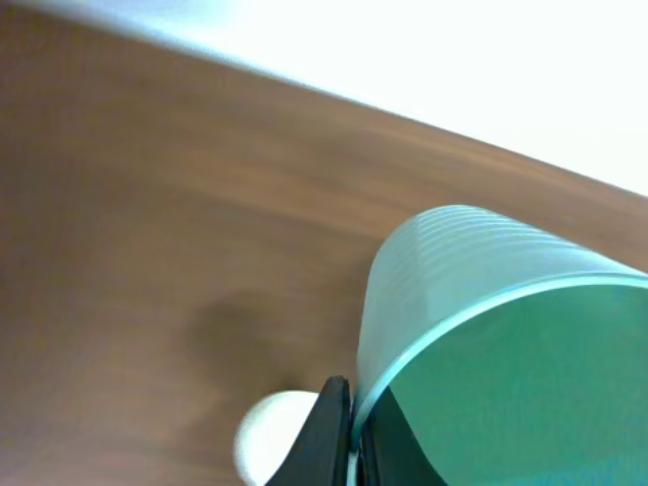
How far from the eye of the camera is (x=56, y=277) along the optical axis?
413mm

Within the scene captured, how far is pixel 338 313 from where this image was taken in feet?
1.46

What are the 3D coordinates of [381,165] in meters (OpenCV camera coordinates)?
(0.065, -0.087, 0.490)

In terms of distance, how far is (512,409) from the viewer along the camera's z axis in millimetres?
141

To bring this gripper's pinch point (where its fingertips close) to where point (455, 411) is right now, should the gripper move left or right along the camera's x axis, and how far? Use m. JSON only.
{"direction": "right", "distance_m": 0.038}

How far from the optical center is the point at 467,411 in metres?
0.15

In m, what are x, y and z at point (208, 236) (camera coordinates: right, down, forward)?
(-0.112, -0.006, 0.442)

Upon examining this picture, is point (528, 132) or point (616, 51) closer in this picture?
point (616, 51)

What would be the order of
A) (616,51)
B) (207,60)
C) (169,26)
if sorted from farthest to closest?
(207,60) > (169,26) > (616,51)

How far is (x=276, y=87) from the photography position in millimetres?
489

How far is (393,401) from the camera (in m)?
0.08

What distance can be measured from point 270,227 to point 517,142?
0.31 meters

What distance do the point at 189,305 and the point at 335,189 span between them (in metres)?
0.19

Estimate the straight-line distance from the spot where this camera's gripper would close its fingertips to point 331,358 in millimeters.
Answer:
350

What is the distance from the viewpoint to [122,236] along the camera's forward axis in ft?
1.41

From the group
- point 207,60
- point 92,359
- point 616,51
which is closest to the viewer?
point 616,51

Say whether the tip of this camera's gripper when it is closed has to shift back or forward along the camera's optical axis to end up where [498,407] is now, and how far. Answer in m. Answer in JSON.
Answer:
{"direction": "forward", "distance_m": 0.049}

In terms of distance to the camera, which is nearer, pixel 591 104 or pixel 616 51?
pixel 616 51

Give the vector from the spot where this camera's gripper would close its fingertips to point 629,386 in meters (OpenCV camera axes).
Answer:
(0.082, 0.008, 0.024)

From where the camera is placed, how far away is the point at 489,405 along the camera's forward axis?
5.71 inches

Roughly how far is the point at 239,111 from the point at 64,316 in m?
0.26

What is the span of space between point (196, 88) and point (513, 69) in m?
0.32

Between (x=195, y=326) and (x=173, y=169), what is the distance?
157 mm

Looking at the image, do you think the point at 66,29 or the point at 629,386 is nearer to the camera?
the point at 629,386

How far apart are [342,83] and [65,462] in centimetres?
43.3

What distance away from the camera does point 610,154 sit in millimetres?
490

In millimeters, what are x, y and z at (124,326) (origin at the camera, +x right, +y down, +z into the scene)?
(-180, 76, 413)
